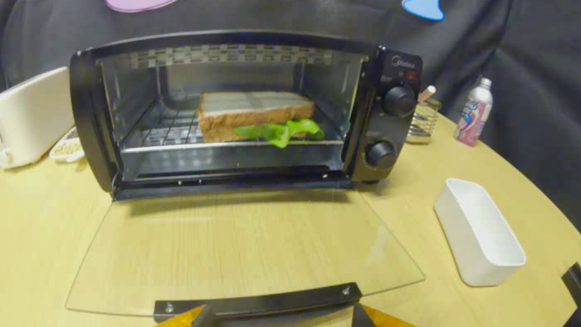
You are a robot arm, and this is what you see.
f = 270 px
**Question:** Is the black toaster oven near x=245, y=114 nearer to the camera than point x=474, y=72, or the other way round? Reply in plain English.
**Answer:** Of point x=474, y=72 and the black toaster oven near x=245, y=114, the shallower in depth is the black toaster oven near x=245, y=114.

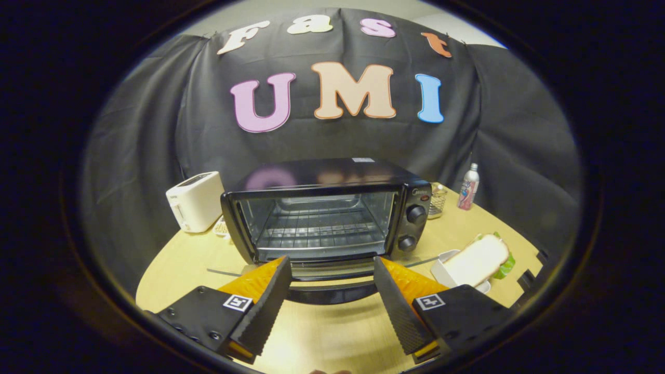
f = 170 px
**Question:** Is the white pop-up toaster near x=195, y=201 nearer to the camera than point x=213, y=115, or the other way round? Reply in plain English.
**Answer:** Of point x=213, y=115 and the white pop-up toaster near x=195, y=201, the shallower in depth is the white pop-up toaster near x=195, y=201.

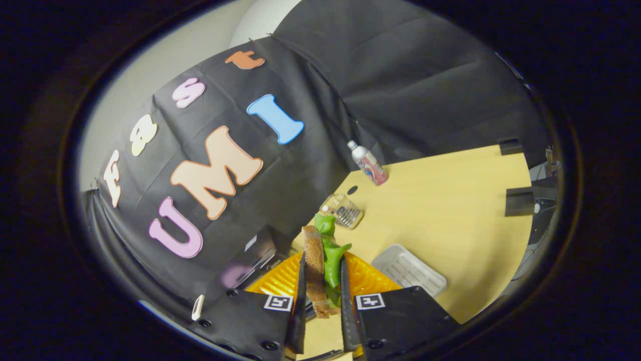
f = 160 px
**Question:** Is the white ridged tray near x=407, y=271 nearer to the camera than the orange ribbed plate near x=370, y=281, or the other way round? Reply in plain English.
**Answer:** Of the orange ribbed plate near x=370, y=281 and the white ridged tray near x=407, y=271, the shallower in depth is the orange ribbed plate.

